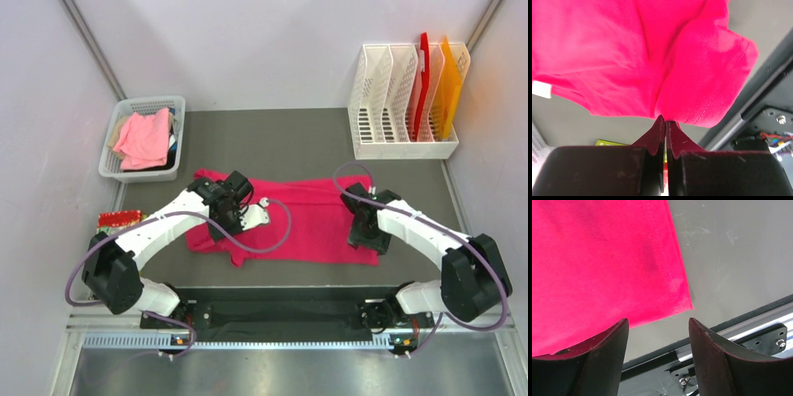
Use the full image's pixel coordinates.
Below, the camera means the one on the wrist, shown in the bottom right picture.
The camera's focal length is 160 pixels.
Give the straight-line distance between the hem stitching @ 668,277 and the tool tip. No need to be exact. 51 millimetres
